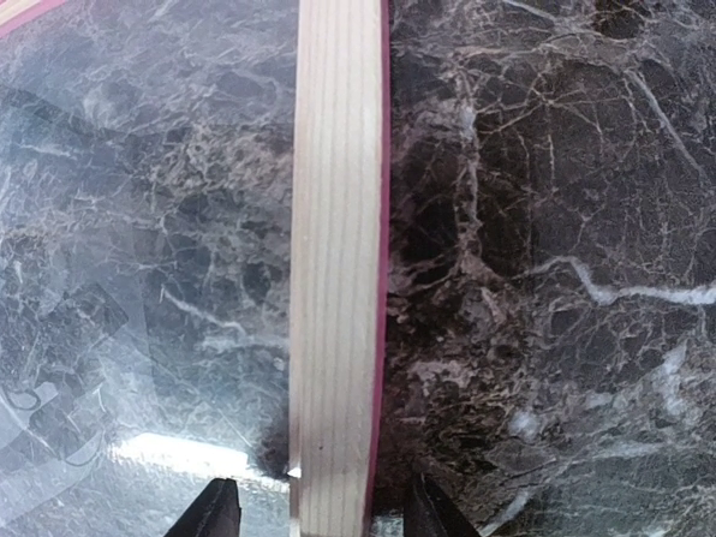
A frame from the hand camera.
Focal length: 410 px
Going by the hand-eye camera, the hand must shift toward the board located at (344,90) up.
From the lens, the board located at (344,90) is about 0.07 meters away.
